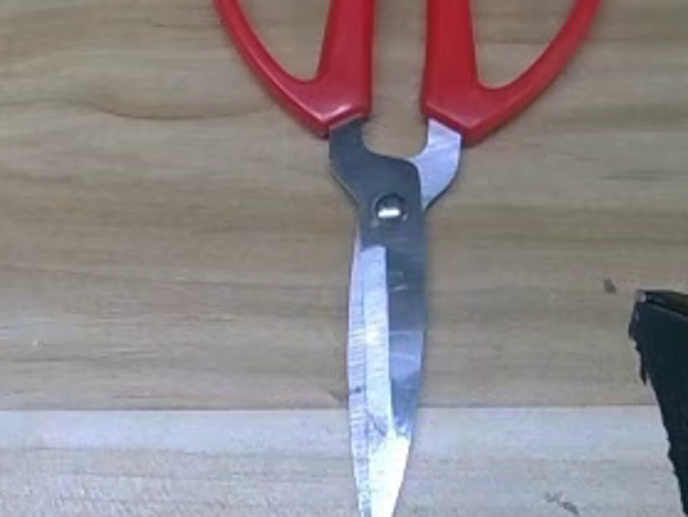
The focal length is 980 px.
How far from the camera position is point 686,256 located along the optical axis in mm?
204

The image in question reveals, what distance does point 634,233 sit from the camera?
0.672ft

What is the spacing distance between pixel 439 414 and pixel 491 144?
59mm

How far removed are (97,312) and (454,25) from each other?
97mm

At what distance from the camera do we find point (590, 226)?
0.206 metres

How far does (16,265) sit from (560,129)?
0.118 m

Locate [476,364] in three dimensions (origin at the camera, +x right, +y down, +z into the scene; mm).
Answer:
(25, 21, 197)

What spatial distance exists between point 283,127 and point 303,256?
0.098 feet

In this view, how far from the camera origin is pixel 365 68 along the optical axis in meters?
0.210

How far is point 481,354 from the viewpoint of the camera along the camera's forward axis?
19.8cm

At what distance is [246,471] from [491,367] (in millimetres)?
52

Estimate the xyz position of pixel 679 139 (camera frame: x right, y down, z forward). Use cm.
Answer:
(7.0, -2.5, 21.4)

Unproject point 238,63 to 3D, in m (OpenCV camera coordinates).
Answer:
(-0.024, -0.044, 0.216)

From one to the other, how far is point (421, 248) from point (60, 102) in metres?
0.085

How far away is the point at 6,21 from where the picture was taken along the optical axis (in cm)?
21.9

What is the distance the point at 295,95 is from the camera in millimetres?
206

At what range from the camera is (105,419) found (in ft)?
0.614

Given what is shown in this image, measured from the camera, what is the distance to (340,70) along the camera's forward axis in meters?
0.208
